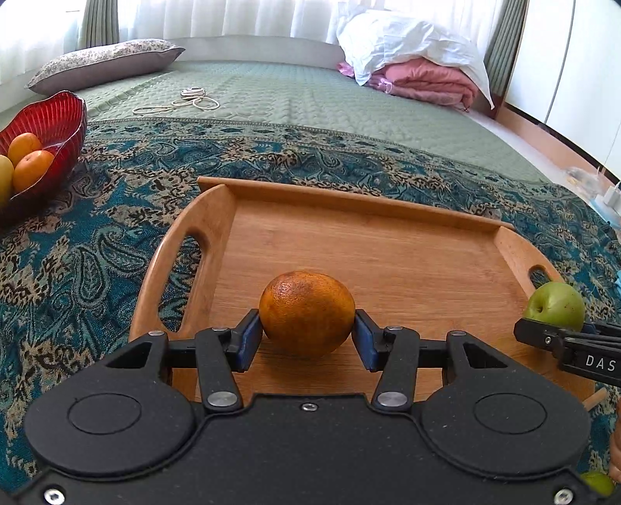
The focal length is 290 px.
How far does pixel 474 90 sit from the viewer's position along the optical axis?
104.0 centimetres

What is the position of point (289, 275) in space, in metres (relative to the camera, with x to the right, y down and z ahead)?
(-0.009, 0.015, 0.139)

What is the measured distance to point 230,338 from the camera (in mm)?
101

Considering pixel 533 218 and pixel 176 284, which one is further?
pixel 533 218

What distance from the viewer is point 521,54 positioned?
3.232ft

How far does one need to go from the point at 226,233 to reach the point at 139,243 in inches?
3.05

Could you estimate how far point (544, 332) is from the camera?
0.138 metres

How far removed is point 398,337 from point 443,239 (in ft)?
0.719

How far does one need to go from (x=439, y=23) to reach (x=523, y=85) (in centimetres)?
56.6

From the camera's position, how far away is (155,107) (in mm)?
518

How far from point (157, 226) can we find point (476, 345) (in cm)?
24.9

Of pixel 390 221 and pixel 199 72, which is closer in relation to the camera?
pixel 390 221

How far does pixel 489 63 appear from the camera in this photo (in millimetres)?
1182

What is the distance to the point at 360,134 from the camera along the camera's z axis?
0.515 m

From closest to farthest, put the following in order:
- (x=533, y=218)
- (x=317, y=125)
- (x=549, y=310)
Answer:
(x=549, y=310), (x=533, y=218), (x=317, y=125)

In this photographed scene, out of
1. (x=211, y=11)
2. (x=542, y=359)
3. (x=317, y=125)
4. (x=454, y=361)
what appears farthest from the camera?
(x=211, y=11)

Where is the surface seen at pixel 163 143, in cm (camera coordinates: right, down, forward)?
(-21.1, -14.8, 36.6)

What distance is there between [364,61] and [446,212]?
3.392 ft

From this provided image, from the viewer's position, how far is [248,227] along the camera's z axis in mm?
246

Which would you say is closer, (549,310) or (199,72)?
(549,310)

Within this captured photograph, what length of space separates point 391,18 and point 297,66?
0.523 m

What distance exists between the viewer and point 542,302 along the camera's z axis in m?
0.169

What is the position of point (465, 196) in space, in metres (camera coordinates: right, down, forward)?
(0.235, -0.072, 0.384)
